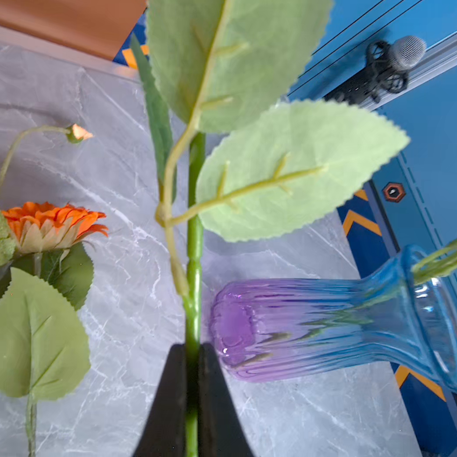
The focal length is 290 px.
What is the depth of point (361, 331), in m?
0.243
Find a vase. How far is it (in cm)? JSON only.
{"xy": [286, 326], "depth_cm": 28.9}
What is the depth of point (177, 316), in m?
0.333
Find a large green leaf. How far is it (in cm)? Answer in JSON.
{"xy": [34, 341], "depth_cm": 20.7}
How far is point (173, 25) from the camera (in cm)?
6.8
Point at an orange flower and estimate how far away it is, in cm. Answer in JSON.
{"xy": [46, 228], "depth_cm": 21.4}
